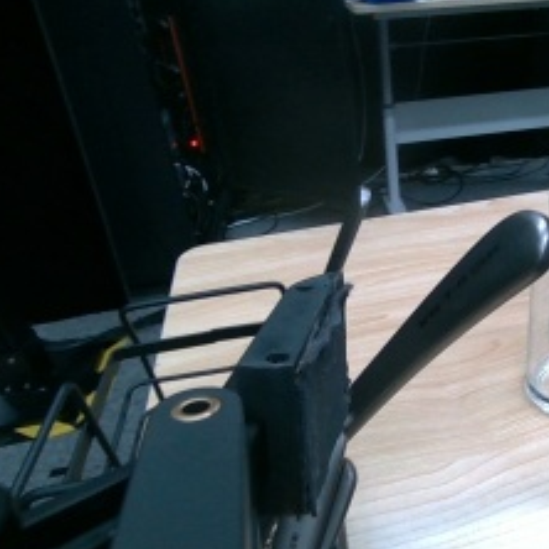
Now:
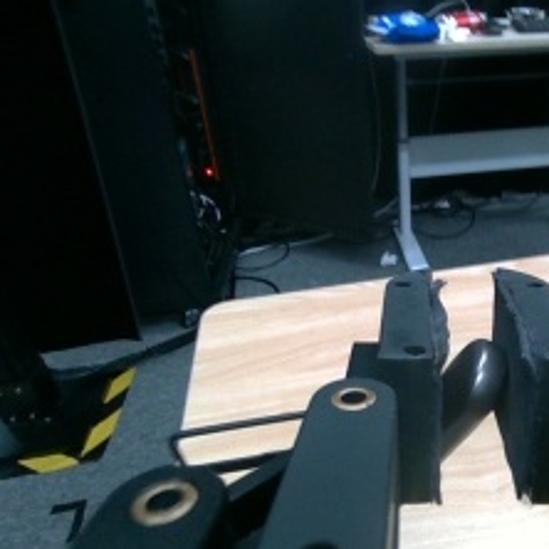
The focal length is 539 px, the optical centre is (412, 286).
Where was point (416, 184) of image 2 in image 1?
[403, 150]
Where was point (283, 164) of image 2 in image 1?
[268, 133]
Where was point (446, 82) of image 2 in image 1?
[430, 46]
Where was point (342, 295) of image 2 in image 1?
[316, 236]
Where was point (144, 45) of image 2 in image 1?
[119, 10]
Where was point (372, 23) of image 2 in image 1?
out of view
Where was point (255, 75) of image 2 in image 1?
[236, 42]
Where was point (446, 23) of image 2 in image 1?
out of view
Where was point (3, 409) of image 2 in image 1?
out of view
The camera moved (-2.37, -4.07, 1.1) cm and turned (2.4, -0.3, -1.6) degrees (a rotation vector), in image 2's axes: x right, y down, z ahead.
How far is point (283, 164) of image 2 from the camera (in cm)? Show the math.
Same point in image 1: (268, 133)
Lens distortion: small
Without the rotation = (268, 133) rotated by (-2.4, 0.3, 1.6) degrees = (277, 153)
Parallax in y = 153 - 164 = -11 px
Pixels from centre = 153 - 286 = -133 px
Depth = (focal length * move down - pixels from centre * move ahead) / parallax = (539 * (-4.07) - (-133) * 1.1) / (-11) = (-2193.73 - (-146.3)) / (-11) = -2047.43 / (-11) = 186.1 cm
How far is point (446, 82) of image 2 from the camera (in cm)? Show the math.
Same point in image 1: (430, 46)
Lens distortion: small
Without the rotation = (430, 46) rotated by (-2.4, 0.3, 1.6) degrees = (439, 73)
Parallax in y = 73 - 82 = -9 px, too small to triangulate
Estimated depth ≈ 193.7 cm
